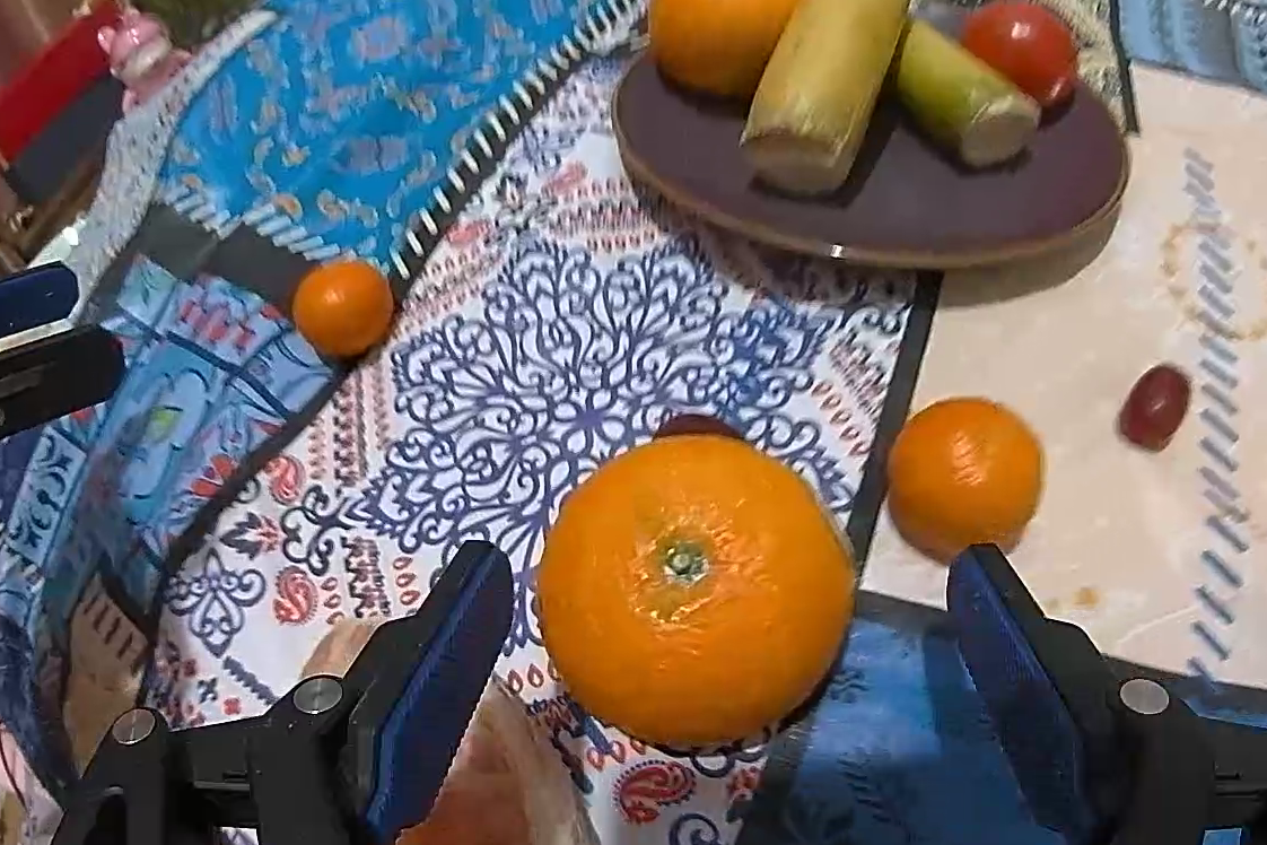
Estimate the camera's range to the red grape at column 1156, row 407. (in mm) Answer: 169
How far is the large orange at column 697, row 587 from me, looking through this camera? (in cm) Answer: 11.6
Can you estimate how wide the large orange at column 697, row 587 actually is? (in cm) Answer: 6.0
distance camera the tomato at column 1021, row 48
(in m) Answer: 0.225
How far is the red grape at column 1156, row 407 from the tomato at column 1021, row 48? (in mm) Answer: 144
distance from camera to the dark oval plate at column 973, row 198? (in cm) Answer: 22.1
